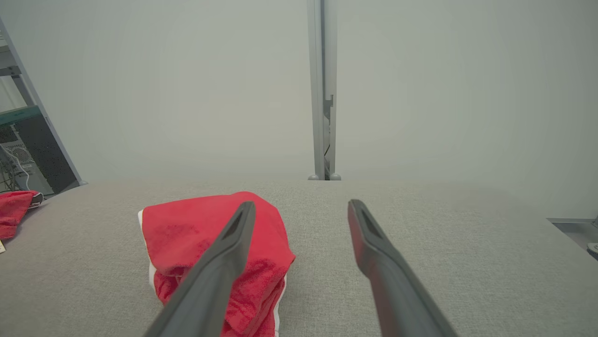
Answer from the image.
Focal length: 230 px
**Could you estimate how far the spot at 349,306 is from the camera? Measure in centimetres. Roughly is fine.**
Approximately 23 centimetres.

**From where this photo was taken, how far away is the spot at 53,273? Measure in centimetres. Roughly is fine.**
Somewhere near 30 centimetres.

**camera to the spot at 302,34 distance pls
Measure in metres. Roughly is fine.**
Roughly 0.62 metres from the viewpoint.

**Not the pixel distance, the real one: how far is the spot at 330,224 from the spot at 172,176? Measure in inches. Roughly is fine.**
About 29 inches apart.

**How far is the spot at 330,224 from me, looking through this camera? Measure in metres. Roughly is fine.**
The camera is 0.35 metres from the spot at 330,224.

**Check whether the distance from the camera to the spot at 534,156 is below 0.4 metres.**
nope

